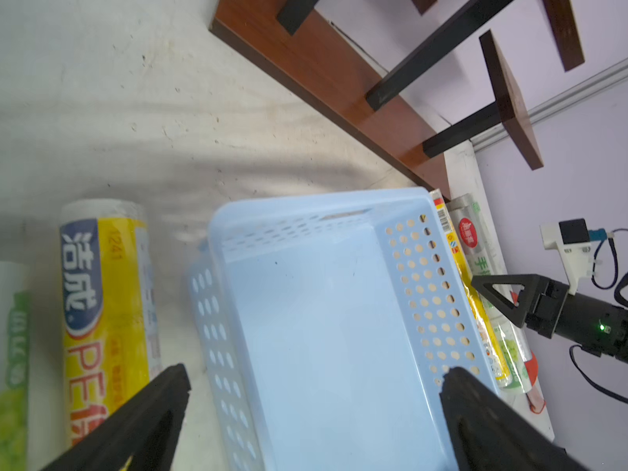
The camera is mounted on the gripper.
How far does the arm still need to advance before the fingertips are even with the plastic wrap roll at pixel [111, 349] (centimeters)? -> approx. 2.8 cm
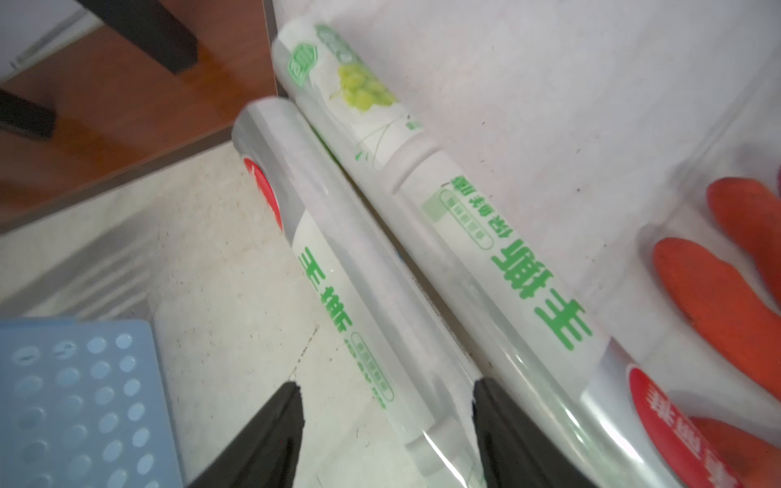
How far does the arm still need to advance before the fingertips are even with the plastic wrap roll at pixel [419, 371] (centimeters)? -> approx. 1.9 cm
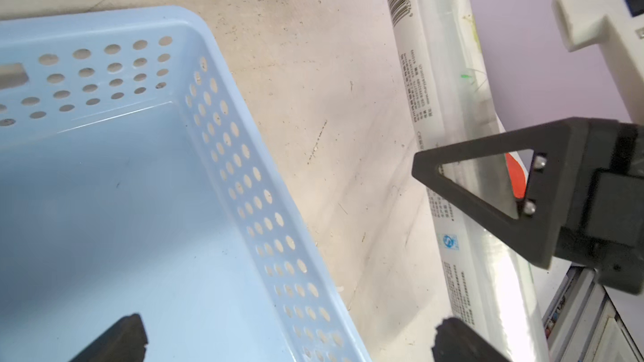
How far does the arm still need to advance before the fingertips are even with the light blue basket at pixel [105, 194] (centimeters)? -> approx. 11.2 cm
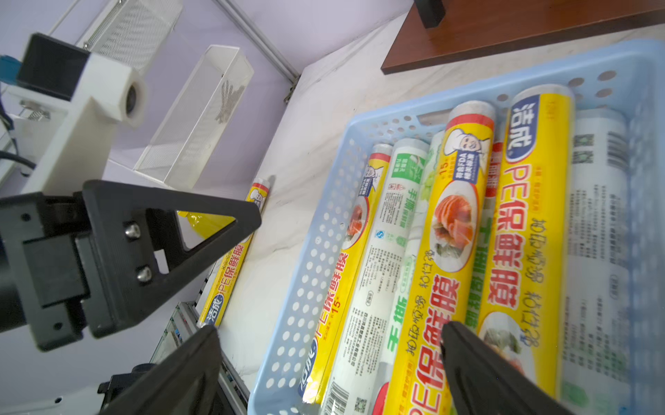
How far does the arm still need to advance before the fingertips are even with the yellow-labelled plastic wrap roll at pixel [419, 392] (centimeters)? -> approx. 2.0 cm
